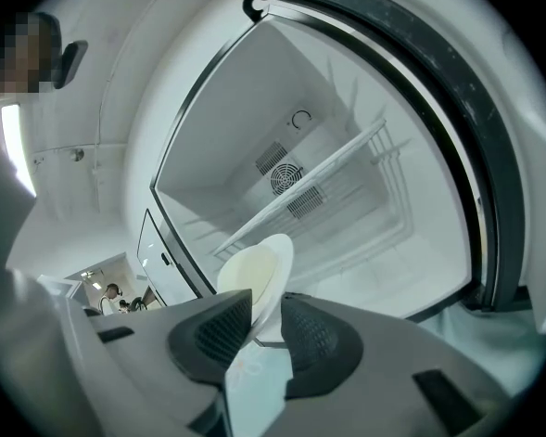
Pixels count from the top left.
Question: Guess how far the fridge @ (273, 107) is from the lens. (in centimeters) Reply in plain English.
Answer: The fridge @ (273, 107) is at a depth of 26.1 cm.

